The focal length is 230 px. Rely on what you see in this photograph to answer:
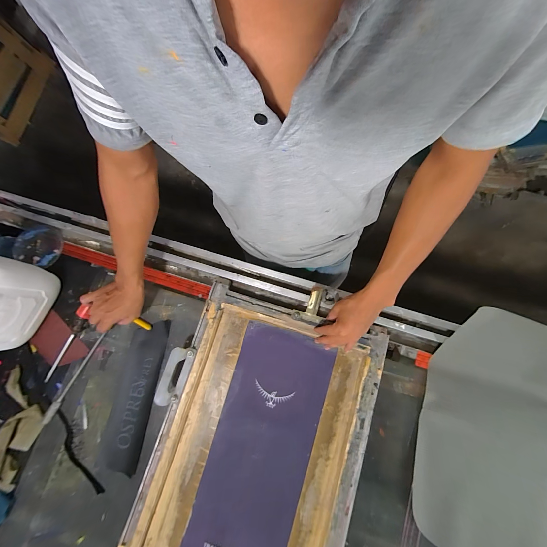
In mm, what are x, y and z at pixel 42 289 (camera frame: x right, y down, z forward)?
(-514, 36, 521)

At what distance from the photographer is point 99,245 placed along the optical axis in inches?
23.94

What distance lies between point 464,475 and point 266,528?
415 mm

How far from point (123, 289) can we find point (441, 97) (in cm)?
56.7

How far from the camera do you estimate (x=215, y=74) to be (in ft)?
0.58

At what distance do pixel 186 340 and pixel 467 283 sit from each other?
153.3 cm

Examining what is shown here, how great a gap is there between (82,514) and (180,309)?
0.45 m

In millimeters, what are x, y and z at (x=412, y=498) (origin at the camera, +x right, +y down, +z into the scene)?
(284, 459, 479)

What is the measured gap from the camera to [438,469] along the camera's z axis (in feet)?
1.59

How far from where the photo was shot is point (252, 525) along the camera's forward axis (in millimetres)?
477

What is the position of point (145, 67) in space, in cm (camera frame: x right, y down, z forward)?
(-10.2, -16.4, 18.7)

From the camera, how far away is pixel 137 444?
1.688ft

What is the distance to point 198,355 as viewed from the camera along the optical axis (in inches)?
20.75

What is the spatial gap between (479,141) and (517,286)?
5.084 ft

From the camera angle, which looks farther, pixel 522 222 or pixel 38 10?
pixel 522 222

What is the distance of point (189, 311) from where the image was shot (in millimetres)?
574

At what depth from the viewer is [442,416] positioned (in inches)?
19.70

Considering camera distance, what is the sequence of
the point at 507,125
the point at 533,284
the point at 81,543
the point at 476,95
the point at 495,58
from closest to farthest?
the point at 495,58
the point at 476,95
the point at 507,125
the point at 81,543
the point at 533,284

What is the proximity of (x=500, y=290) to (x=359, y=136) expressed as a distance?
1611mm

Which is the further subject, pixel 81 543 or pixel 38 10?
pixel 81 543

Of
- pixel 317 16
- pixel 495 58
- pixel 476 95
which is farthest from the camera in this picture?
pixel 476 95

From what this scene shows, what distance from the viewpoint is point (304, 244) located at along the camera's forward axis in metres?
0.45

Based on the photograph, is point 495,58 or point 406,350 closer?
point 495,58
